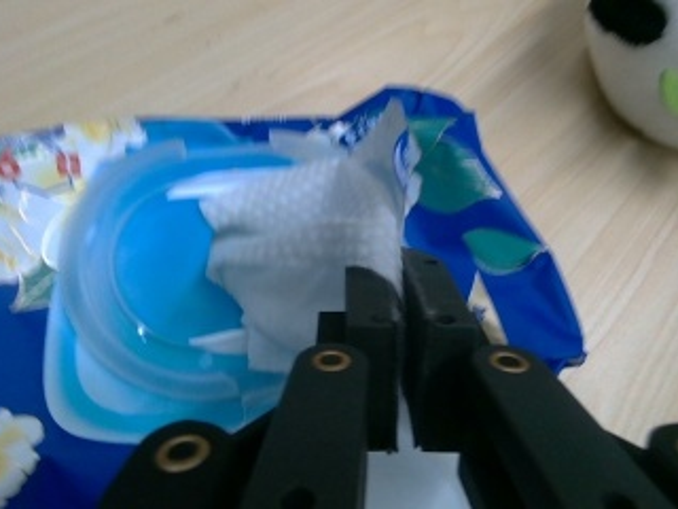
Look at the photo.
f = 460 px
How far away from the viewer does the point at (x=448, y=357) sit? Give it in inches. Answer in JSON. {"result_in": 3.0}
how far the point at (x=68, y=34) from the point at (x=556, y=244)
Give it in inches. Answer in JSON. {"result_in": 10.4}
Is the point at (x=68, y=34) more distant from the camera than 20 in? Answer in JSON. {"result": false}
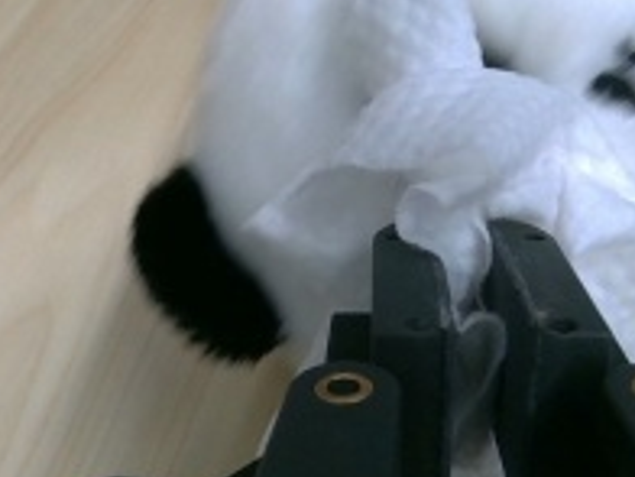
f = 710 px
How far away from the viewer does the point at (x=270, y=47) sit? Give it in inches. Answer in JSON. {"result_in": 4.5}
how far the point at (x=157, y=455) from the point at (x=270, y=47)
Give it in inches. Answer in JSON. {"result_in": 4.4}
Is the point at (x=17, y=322) more distant from the camera than 6 in? Answer in JSON. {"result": true}
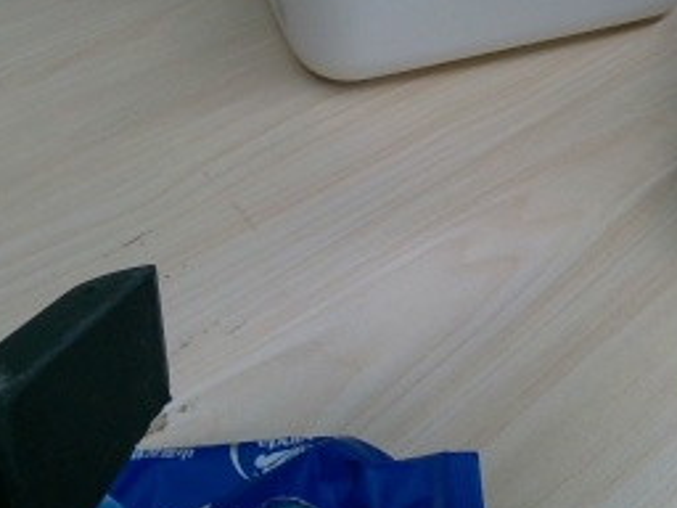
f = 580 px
How far away from the viewer does the point at (x=247, y=488) sit? Give it in inches. Answer in JSON. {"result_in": 5.7}
how far the point at (x=318, y=220) from the point at (x=234, y=326)
Give it in inches. Answer in JSON. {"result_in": 2.4}
Is the point at (x=400, y=469) more distant from the camera than 4 in? Answer in JSON. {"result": true}
